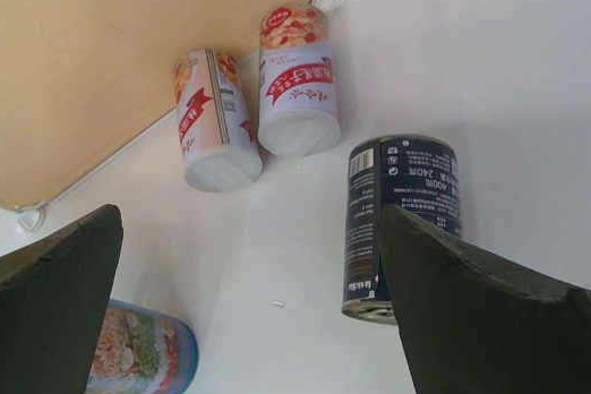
Input: Starting a slow downward pan at the top of the picture, which would a viewer see before the other: the red-white can at (299,108) or the dark can at (410,172)?
Output: The red-white can
Input: Turn this photo 90° to the right: does the red-white can at (299,108) end up below or above the dark can at (410,172)?
Output: Above
Input: If the dark can at (410,172) is struck on the side facing toward the red-white can at (299,108), which way does it get knocked from the camera's view, left or right?
Output: Right
